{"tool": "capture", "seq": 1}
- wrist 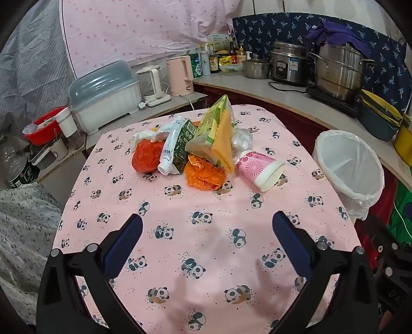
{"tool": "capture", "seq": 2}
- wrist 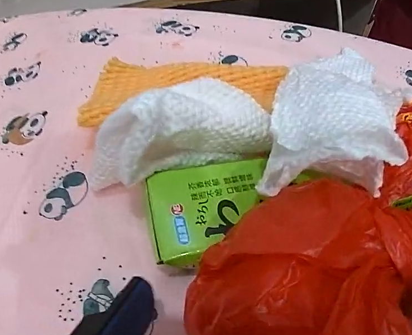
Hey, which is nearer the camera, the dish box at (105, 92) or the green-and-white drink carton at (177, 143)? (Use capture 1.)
green-and-white drink carton
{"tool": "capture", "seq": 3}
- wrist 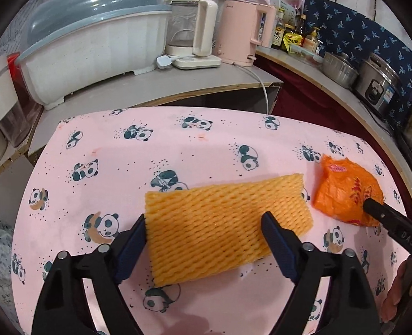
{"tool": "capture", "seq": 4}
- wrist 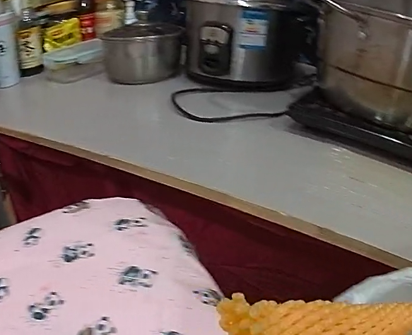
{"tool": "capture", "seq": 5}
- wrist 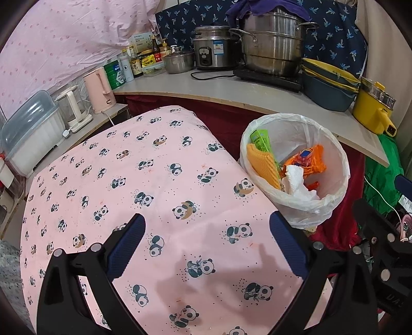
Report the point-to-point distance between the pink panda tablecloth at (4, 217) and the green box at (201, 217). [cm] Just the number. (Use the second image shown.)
12.0
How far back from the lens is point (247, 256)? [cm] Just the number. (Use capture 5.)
17.9
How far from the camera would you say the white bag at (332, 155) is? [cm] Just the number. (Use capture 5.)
29.5
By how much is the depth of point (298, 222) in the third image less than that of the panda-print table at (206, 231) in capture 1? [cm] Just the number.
12.9
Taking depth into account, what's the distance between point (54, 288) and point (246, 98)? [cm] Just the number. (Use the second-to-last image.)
51.7
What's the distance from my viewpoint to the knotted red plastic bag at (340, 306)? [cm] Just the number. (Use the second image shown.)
8.3
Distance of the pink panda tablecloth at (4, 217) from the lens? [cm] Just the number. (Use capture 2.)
17.4
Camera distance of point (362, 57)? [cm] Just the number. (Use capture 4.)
50.3
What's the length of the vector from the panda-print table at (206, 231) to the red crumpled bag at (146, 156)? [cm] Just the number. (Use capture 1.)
18.5
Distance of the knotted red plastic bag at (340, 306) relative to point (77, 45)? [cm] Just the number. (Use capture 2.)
28.1
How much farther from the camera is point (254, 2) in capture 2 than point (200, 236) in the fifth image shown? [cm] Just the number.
23.2
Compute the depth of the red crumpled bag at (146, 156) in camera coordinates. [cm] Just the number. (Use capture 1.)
30.5
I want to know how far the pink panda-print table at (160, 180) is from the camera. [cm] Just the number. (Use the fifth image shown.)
28.5
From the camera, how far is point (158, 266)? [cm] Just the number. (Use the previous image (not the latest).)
37.5
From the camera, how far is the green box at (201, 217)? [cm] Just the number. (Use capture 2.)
14.7
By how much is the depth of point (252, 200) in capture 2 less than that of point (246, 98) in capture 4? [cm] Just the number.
59.4
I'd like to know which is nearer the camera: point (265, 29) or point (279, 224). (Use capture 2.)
point (279, 224)
